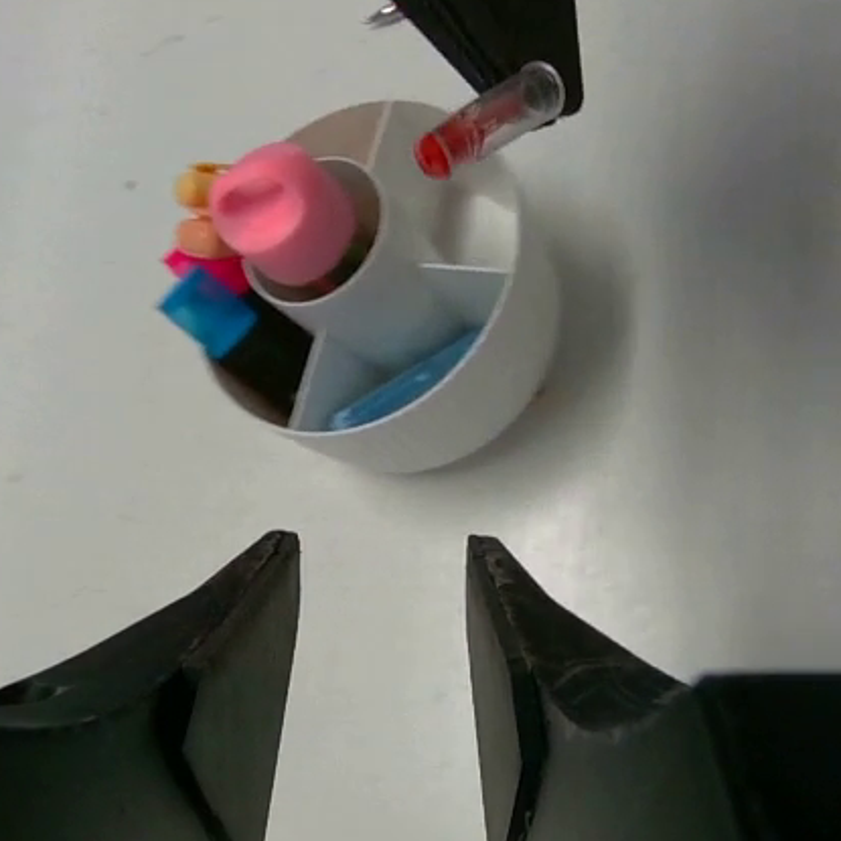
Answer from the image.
(1) The blue highlighter near (375, 400) or the pink highlighter near (276, 203): which one is farther away from the camera?
Solution: The blue highlighter
(2) Give me the width of the pink highlighter near (276, 203), please. Report lengths in centimeters.
Solution: Approximately 4.0 cm
(3) What would a ruler say the pink highlighter near (276, 203) is, lengthwise in centimeters?
Solution: Approximately 5.8 cm
